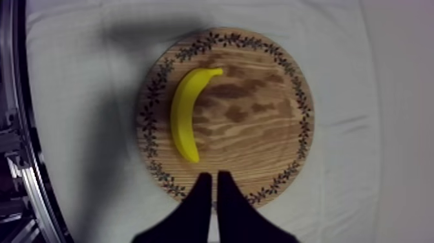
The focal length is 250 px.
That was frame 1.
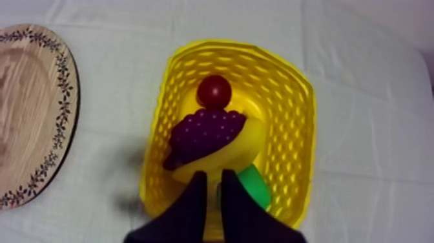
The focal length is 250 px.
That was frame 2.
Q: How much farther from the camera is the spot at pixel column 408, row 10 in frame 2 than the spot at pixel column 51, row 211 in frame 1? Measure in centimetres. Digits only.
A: 11.9
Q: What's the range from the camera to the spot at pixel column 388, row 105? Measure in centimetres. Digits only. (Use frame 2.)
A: 44.6
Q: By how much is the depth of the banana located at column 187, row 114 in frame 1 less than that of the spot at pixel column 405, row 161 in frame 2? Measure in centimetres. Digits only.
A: 8.4
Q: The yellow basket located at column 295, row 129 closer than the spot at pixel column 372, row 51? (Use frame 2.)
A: yep
